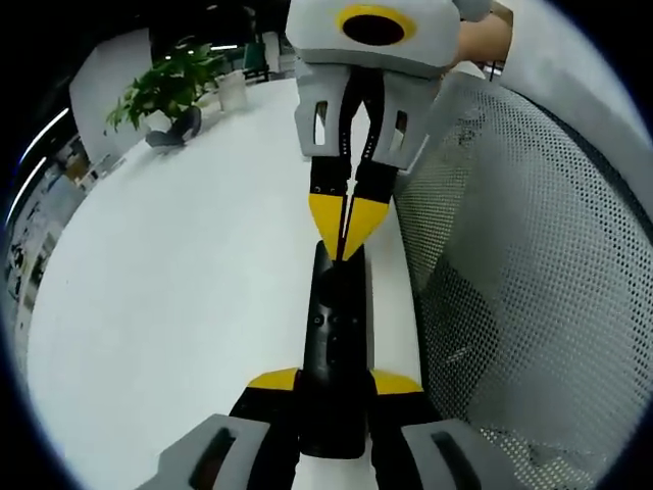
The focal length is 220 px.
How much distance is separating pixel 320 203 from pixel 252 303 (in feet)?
0.30

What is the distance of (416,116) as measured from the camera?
0.314 ft

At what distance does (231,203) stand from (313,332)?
0.619 ft

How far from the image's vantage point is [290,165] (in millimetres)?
270

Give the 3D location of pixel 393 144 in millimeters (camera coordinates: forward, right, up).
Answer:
(111, 33, 69)

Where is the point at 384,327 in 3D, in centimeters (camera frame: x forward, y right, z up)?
(14.5, 3.2, -4.6)

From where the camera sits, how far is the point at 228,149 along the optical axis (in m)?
0.33

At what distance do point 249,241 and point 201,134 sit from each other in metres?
0.48

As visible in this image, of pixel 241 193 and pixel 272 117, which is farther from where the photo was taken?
pixel 272 117

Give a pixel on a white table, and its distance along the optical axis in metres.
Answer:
(173, 296), 0.159 metres

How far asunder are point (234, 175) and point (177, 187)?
11.6 cm

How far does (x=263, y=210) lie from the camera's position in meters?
0.22

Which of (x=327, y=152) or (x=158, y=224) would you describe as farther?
(x=158, y=224)

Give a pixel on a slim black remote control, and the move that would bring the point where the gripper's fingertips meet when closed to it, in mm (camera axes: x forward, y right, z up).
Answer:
[336, 337], offset (-3, 2, 6)

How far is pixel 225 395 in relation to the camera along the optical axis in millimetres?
116

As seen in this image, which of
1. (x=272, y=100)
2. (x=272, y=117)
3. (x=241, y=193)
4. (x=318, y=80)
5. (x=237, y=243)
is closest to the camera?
(x=318, y=80)

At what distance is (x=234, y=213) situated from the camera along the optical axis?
217 mm

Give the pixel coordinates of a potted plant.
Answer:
(173, 91)

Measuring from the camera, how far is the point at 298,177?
9.90 inches

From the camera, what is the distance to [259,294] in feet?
0.53
